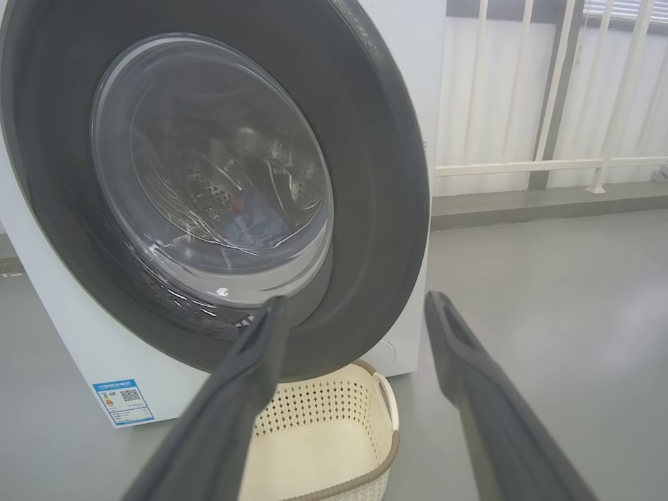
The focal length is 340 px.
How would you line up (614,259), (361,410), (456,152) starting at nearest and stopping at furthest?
(361,410), (614,259), (456,152)

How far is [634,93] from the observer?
1296 mm

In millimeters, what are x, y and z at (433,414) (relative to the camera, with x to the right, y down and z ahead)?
(177, 294, 590)

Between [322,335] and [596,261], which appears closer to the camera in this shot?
[322,335]

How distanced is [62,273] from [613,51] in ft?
6.162

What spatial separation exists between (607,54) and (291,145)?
1.565 metres

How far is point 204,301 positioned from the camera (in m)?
0.475

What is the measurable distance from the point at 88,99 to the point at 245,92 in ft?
0.511

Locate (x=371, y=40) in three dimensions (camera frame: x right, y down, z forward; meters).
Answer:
(0.025, -0.144, 0.223)

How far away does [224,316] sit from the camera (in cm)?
47.6

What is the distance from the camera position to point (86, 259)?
1.397ft

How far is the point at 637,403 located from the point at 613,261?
635 millimetres

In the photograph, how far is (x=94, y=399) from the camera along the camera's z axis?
682 mm

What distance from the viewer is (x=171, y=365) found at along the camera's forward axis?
55.0cm

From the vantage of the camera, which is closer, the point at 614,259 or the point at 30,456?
the point at 30,456

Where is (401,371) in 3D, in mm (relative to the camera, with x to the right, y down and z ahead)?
(131, 238, 650)

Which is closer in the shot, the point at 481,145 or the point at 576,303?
the point at 576,303

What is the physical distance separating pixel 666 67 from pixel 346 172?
1870 millimetres

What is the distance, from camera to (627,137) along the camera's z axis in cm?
138.4

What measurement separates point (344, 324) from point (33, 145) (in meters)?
0.364

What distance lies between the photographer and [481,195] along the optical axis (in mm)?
1529

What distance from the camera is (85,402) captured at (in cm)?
67.6

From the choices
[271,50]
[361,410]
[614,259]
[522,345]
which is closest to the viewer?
[271,50]
